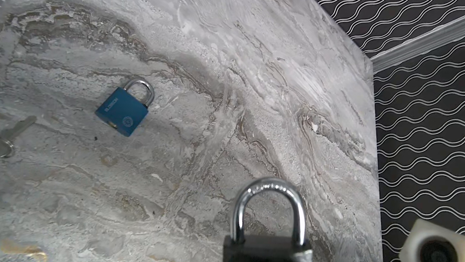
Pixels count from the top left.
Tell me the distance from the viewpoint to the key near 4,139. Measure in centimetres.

About 20.3 cm

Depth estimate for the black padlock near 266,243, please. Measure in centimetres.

About 8.8 cm

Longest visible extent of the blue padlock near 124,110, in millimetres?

About 64 mm

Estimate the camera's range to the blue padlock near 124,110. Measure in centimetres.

About 25.7 cm

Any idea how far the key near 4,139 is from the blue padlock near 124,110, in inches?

About 3.6 in

